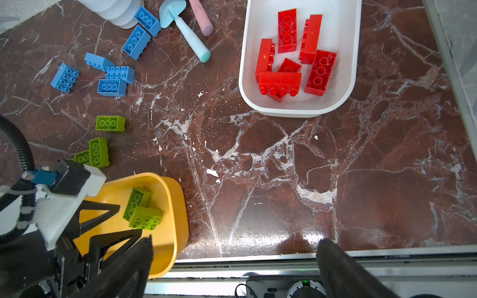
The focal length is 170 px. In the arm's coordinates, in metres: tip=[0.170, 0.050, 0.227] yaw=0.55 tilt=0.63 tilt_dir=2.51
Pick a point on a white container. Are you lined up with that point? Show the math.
White container: pixel (340, 11)
Where the gripper would land if lowered straight down: (262, 192)
Gap right in the image ~ 0.141 m
Gap up in the image ~ 0.293 m
Image right, in the arm's axes = (cos(yaw), sin(yaw)) = (cos(0.55), sin(0.55)) = (0.853, 0.523)
Image up, in the arm's axes = (-sin(yaw), cos(yaw)) = (-0.523, 0.853)
Move = gap right * image right + gap up * image up = 0.141 * (0.853, 0.523) + 0.293 * (-0.523, 0.853) = (-0.033, 0.324) m
New position = tip + move = (0.170, 0.050) + (-0.033, 0.324) = (0.137, 0.374) m
Distance to move = sqrt((-0.033)**2 + 0.324**2) = 0.326 m
Lined up (within 0.02 m)? 0.326 >= 0.02, so no
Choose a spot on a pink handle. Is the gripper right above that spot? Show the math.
Pink handle: pixel (206, 26)
Where the gripper would land if lowered straight down: (262, 192)
Gap right in the image ~ -0.104 m
Gap up in the image ~ 0.312 m
Image right, in the arm's axes = (cos(yaw), sin(yaw)) = (cos(0.55), sin(0.55)) = (0.853, 0.523)
Image up, in the arm's axes = (-sin(yaw), cos(yaw)) = (-0.523, 0.853)
Move = gap right * image right + gap up * image up = -0.104 * (0.853, 0.523) + 0.312 * (-0.523, 0.853) = (-0.252, 0.212) m
New position = tip + move = (0.170, 0.050) + (-0.252, 0.212) = (-0.082, 0.262) m
Distance to move = sqrt((-0.252)**2 + 0.212**2) = 0.329 m
Lined up (within 0.02 m)? 0.329 >= 0.02, so no
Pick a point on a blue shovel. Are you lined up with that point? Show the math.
Blue shovel: pixel (166, 15)
Where the gripper would land if lowered straight down: (262, 192)
Gap right in the image ~ -0.196 m
Gap up in the image ~ 0.355 m
Image right, in the arm's axes = (cos(yaw), sin(yaw)) = (cos(0.55), sin(0.55)) = (0.853, 0.523)
Image up, in the arm's axes = (-sin(yaw), cos(yaw)) = (-0.523, 0.853)
Move = gap right * image right + gap up * image up = -0.196 * (0.853, 0.523) + 0.355 * (-0.523, 0.853) = (-0.353, 0.200) m
New position = tip + move = (0.170, 0.050) + (-0.353, 0.200) = (-0.183, 0.250) m
Distance to move = sqrt((-0.353)**2 + 0.200**2) = 0.406 m
Lined up (within 0.02 m)? 0.406 >= 0.02, so no
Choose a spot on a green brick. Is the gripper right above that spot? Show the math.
Green brick: pixel (98, 144)
Where the gripper would land if lowered straight down: (262, 192)
Gap right in the image ~ -0.376 m
Gap up in the image ~ 0.096 m
Image right, in the arm's axes = (cos(yaw), sin(yaw)) = (cos(0.55), sin(0.55)) = (0.853, 0.523)
Image up, in the arm's axes = (-sin(yaw), cos(yaw)) = (-0.523, 0.853)
Move = gap right * image right + gap up * image up = -0.376 * (0.853, 0.523) + 0.096 * (-0.523, 0.853) = (-0.371, -0.115) m
New position = tip + move = (0.170, 0.050) + (-0.371, -0.115) = (-0.201, -0.065) m
Distance to move = sqrt((-0.371)**2 + (-0.115)**2) = 0.388 m
Lined up (within 0.02 m)? 0.388 >= 0.02, so no
